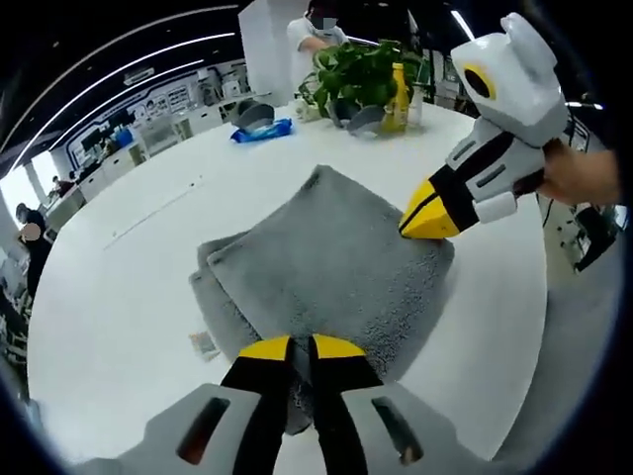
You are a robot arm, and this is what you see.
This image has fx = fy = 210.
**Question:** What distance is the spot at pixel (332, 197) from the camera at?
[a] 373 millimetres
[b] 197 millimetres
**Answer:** b

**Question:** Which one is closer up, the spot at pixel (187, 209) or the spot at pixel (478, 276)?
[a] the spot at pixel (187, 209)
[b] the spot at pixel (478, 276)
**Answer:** b

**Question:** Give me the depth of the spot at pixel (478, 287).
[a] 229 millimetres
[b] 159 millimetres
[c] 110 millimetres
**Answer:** b

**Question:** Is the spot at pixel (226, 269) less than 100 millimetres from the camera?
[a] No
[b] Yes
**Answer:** a

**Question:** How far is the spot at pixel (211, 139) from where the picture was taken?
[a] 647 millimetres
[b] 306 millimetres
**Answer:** a

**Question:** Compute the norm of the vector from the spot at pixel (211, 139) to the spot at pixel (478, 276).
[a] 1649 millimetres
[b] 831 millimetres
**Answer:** b

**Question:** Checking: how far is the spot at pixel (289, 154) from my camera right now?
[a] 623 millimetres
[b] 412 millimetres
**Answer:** b

